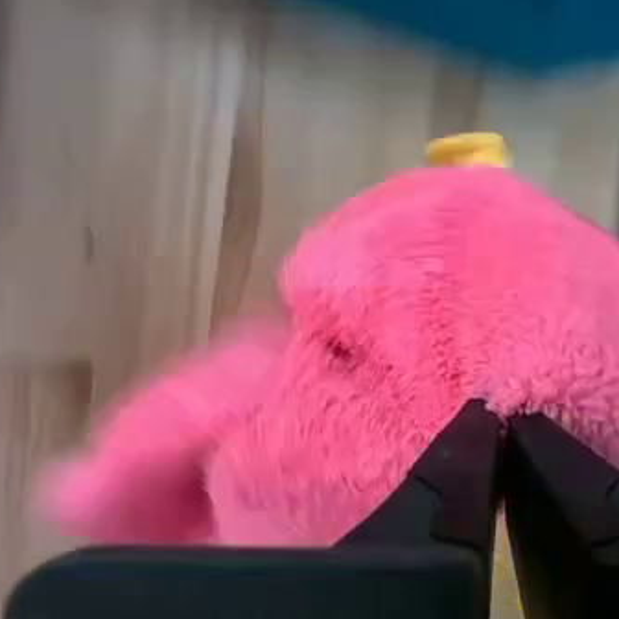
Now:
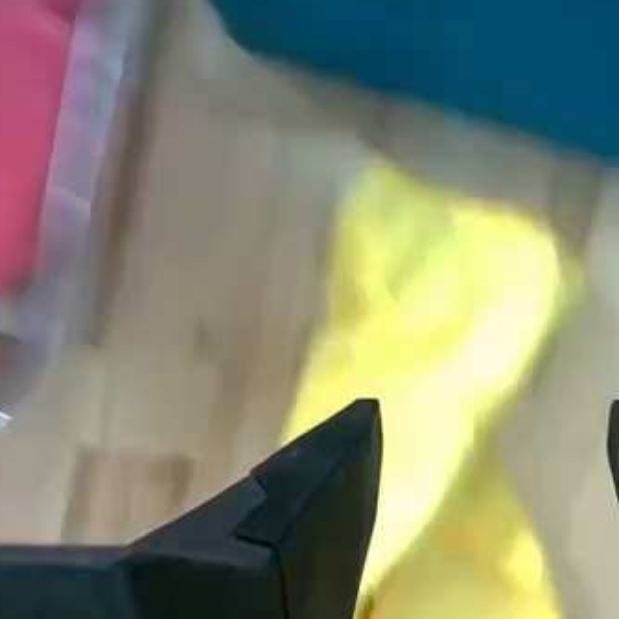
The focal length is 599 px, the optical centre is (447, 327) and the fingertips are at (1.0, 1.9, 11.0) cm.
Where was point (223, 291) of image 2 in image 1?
[107, 198]
